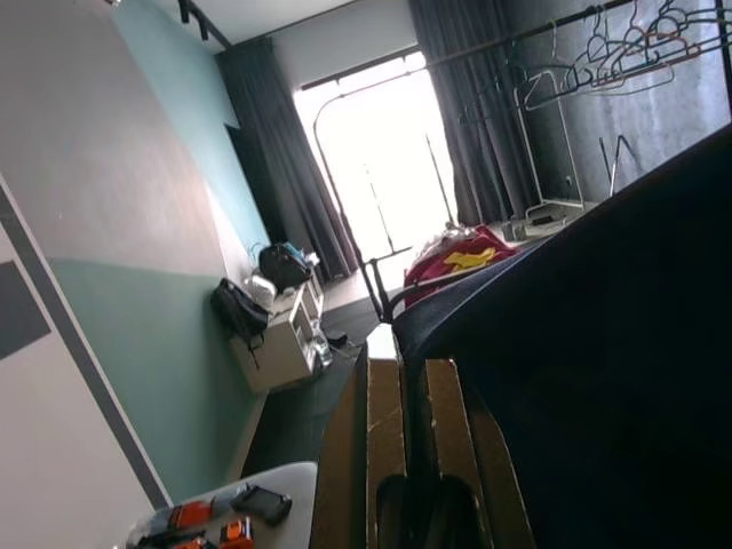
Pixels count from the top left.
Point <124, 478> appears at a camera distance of 129.6 cm.
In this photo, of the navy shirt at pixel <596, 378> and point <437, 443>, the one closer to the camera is point <437, 443>.
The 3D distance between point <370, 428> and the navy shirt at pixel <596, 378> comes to 6.2 cm.
